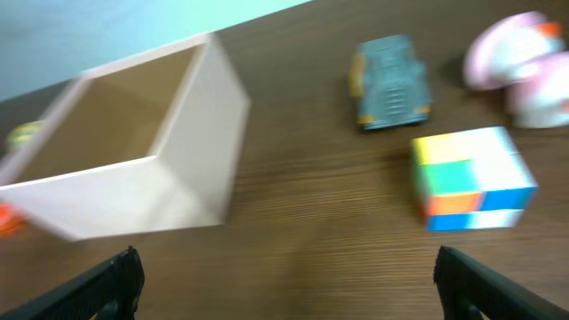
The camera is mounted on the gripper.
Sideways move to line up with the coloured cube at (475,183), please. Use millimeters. 116 mm right
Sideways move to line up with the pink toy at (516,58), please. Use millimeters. 191 mm right
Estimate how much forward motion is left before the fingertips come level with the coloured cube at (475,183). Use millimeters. 80 mm
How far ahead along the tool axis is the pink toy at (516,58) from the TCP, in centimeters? 17.6 cm
